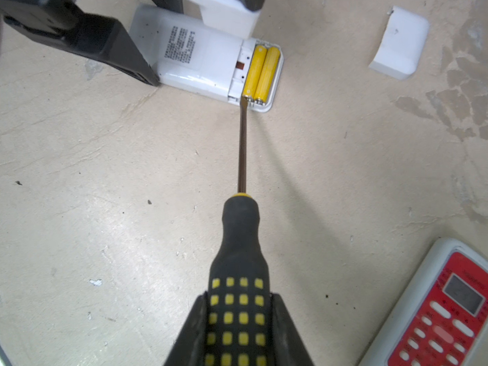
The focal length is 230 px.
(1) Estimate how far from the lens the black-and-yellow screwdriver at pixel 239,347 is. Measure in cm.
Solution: about 6.6 cm
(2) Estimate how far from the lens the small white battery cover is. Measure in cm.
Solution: about 19.2 cm
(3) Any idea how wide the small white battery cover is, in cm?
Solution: about 3.5 cm
